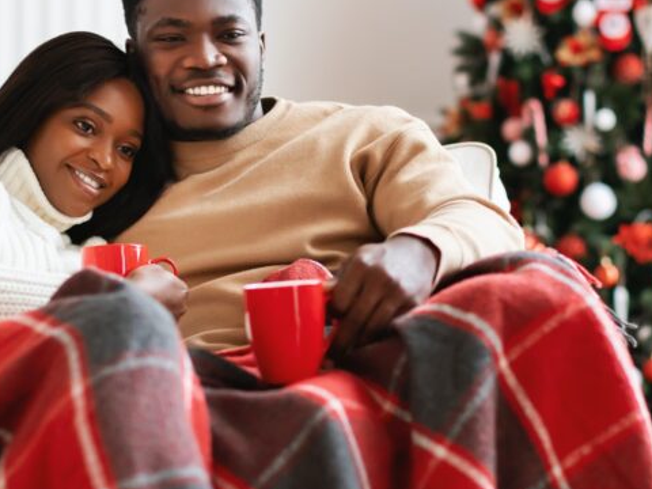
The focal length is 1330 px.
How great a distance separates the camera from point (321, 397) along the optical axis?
49.3 inches

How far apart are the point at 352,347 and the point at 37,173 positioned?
65 centimetres

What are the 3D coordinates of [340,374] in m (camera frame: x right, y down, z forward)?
(0.02, 0.14, 1.39)

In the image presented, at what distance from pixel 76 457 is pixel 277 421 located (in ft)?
0.77

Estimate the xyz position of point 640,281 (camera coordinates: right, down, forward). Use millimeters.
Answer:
(713, 85, 2983)

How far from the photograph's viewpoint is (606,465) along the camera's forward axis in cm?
127

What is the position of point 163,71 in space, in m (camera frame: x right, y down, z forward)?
(-0.24, -0.25, 1.94)

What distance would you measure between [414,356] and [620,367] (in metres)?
0.20

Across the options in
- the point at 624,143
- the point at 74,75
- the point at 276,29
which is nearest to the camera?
the point at 74,75

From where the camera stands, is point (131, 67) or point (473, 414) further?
point (131, 67)

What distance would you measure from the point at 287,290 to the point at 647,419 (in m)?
0.38

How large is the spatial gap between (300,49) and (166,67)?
1.74 m

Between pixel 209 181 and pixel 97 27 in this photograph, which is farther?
pixel 97 27

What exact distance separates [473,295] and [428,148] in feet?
1.80

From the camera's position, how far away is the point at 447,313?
1326 millimetres

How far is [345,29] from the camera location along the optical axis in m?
3.70

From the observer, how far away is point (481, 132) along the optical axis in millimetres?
3156

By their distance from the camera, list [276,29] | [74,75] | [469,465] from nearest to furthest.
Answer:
[469,465]
[74,75]
[276,29]

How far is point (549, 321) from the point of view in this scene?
130cm

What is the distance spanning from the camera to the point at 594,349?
1.29 meters

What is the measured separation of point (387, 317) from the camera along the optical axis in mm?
1400

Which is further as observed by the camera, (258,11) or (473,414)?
(258,11)

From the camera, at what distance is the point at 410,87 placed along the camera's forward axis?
3784mm
